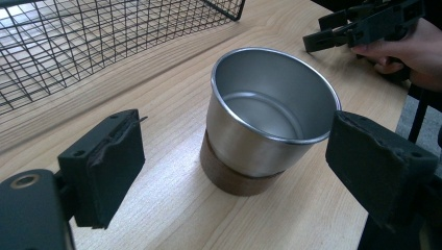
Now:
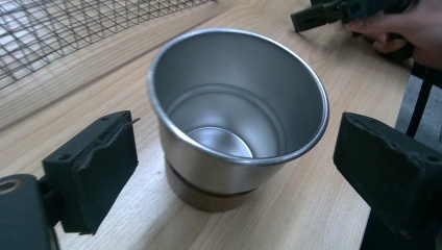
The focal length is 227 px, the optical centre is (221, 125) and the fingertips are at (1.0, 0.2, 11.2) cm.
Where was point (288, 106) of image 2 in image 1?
[307, 110]
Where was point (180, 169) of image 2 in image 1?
[226, 151]
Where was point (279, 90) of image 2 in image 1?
[300, 97]
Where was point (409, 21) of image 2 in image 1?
[405, 48]
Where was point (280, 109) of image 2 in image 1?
[299, 113]
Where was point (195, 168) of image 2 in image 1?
[238, 147]
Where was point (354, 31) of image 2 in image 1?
[359, 54]
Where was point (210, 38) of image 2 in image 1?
[249, 53]
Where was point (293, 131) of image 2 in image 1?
[311, 129]
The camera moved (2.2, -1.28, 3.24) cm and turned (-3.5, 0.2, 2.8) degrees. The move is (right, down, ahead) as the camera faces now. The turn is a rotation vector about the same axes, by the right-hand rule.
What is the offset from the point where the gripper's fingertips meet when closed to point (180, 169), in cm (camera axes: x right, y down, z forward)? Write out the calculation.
Match in image 1: (226, 151)
Lens distortion: small
Corrected for the turn = (226, 151) rotated by (3.5, -0.2, -2.8) degrees = (226, 137)
Disparity in x = 226 - 180 = 46 px
Pixels from centre = 226 - 221 = 5 px
Depth = (focal length · move right - pixels from centre · move ahead) / disparity = (227 · 2.2 - 5 · 3.24) / 46 = (499.4 - 16.2) / 46 = 483.2 / 46 = 10.5 cm
Right of the camera = (x - centre x) · depth / focal length = (180 - 221) · 10.5 / 227 = -1.9 cm
Down from the camera = (y - centre y) · depth / focal length = (169 - 125) · 10.5 / 227 = 2.0 cm
From the fingertips = (right, down, depth) - fingertips = (-1.9, 2.0, 10.5) - (1.0, 0.2, 11.2) = (-2.9, 1.8, -0.7) cm
If I closed now, would that point be between the fingertips? maybe
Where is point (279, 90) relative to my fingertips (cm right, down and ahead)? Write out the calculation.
Match in image 1: (300, 97)
Lens distortion: small
Corrected for the turn = (300, 97) rotated by (3.5, -0.2, -2.8) degrees = (298, 79)
Disparity in x = 298 - 279 = 19 px
Pixels from centre = 298 - 221 = 77 px
Depth = (focal length · move right - pixels from centre · move ahead) / disparity = (227 · 2.2 - 77 · 3.24) / 19 = (499.4 - 249.48) / 19 = 249.92 / 19 = 13.2 cm
Right of the camera = (x - centre x) · depth / focal length = (279 - 221) · 13.2 / 227 = 3.4 cm
Down from the camera = (y - centre y) · depth / focal length = (90 - 125) · 13.2 / 227 = -2.0 cm
From the fingertips = (right, down, depth) - fingertips = (3.4, -2.0, 13.2) - (1.0, 0.2, 11.2) = (2.4, -2.2, 2.0) cm
If I closed now, would that point be between the fingertips? no
